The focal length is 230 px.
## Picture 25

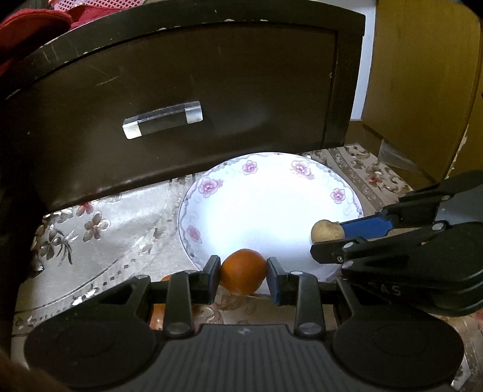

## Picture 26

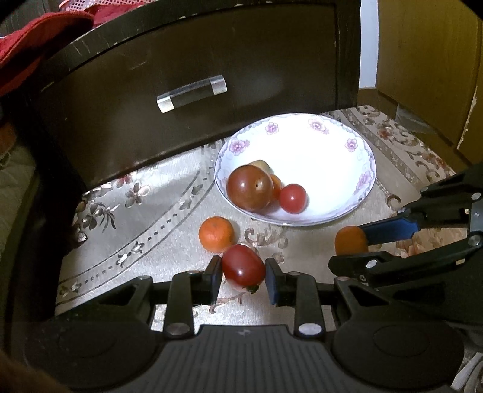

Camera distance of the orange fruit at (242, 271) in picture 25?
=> 5.3 inches from the camera.
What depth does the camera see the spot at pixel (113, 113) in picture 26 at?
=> It's about 9.6 inches away.
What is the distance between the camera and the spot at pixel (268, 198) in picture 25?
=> I'd say 10.0 inches.
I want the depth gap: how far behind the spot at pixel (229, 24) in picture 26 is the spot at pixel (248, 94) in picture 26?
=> Around 3.2 inches deeper.
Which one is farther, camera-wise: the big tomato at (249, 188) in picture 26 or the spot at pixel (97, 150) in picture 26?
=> The spot at pixel (97, 150) in picture 26 is the more distant one.
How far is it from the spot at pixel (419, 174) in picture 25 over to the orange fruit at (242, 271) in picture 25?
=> 29.8 inches or so.
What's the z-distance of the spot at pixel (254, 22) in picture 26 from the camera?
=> Somewhere near 8.1 inches.
